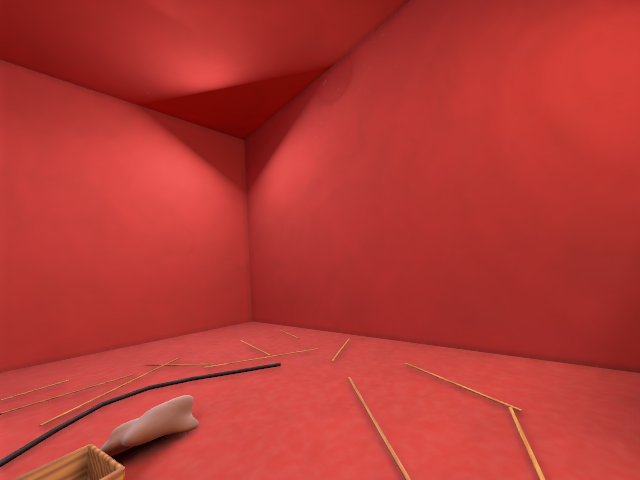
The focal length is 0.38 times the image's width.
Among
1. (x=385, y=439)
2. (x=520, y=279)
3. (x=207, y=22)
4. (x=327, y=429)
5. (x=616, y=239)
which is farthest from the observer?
(x=207, y=22)

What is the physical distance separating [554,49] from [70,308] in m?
3.580

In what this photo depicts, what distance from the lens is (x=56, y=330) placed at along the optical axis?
6.667 feet

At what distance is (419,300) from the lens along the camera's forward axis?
171.4 cm

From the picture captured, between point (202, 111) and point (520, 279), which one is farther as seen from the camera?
point (202, 111)

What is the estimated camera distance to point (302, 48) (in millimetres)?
2157

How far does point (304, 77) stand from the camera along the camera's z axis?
2474mm

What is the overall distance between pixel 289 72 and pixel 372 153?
1.169m

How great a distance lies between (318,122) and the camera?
2.467 metres

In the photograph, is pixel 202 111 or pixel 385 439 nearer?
pixel 385 439

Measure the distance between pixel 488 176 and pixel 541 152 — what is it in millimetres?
240

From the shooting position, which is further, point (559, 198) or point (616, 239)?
point (559, 198)

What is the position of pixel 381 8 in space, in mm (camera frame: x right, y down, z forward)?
(442, -1663, 1879)

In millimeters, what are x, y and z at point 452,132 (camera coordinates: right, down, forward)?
(813, -659, 1605)

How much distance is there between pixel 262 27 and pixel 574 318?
2622 millimetres

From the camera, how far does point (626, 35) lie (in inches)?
43.88

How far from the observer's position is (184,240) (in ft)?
9.131

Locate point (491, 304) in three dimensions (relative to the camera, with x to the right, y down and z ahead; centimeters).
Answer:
(93.6, 35.2, 142.8)

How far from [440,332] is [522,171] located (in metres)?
1.007

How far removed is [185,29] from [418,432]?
2726mm

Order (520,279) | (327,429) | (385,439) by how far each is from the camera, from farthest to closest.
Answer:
(520,279) → (327,429) → (385,439)

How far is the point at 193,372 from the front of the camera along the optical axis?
59.01 inches

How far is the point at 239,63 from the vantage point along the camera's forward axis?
7.399 feet
